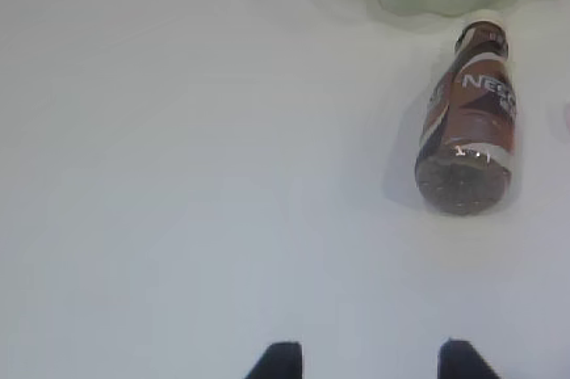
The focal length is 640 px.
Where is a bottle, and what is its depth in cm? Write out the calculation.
Location: (468, 123)
Opposite edges: (427, 109), (515, 127)
Apparent span = sqrt((515 - 427)**2 + (127 - 109)**2) = 90 px
Real span ~ 5.5 cm
Distance from the camera = focal length * real span / apparent span = 640 * 5.5 / 90 = 39.1 cm
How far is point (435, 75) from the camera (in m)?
0.491
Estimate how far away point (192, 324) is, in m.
0.373
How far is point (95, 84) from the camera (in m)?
0.500
